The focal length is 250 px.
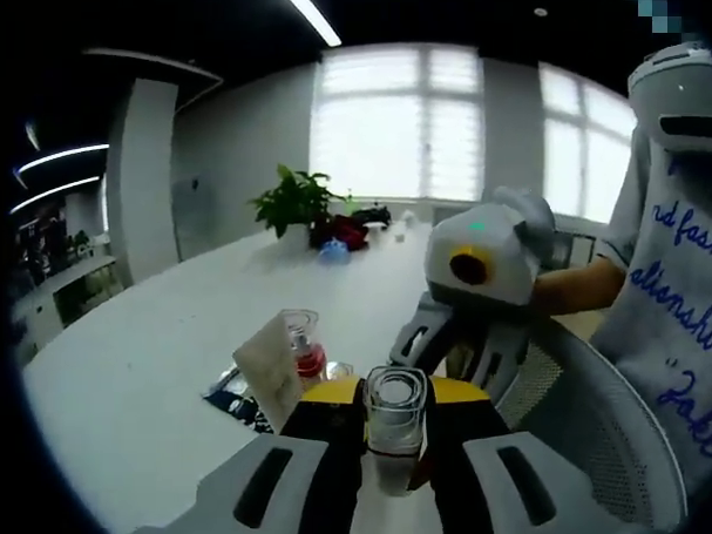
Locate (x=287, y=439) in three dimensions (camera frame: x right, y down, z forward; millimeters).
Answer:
(-22, 51, 60)

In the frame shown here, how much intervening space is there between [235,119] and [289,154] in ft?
3.138

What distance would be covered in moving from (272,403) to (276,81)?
303.2cm

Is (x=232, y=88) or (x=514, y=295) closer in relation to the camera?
(x=514, y=295)

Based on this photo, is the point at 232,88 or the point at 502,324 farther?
the point at 232,88

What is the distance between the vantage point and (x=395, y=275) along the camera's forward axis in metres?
0.767

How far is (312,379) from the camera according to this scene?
19.8 centimetres

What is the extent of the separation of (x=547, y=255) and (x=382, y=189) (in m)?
2.306

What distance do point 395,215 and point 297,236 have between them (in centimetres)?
134.3

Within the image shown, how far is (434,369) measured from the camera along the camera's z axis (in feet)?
0.529

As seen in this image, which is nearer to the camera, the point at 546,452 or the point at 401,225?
the point at 546,452

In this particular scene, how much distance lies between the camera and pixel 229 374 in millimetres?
344

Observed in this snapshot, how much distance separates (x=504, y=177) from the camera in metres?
1.959

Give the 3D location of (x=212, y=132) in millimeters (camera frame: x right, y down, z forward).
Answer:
(-1843, -1661, 2388)

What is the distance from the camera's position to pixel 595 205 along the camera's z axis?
1706 millimetres

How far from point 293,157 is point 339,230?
167.2cm

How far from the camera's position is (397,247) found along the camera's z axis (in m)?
1.110

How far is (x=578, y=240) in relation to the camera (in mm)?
1750

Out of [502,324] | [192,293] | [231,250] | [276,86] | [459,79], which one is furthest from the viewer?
[276,86]

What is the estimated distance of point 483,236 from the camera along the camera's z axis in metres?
0.120

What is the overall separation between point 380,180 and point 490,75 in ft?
5.418

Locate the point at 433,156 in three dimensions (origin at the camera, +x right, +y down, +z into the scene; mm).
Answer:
(706, -1051, 2105)

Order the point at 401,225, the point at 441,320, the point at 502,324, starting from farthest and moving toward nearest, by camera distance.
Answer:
the point at 401,225
the point at 441,320
the point at 502,324
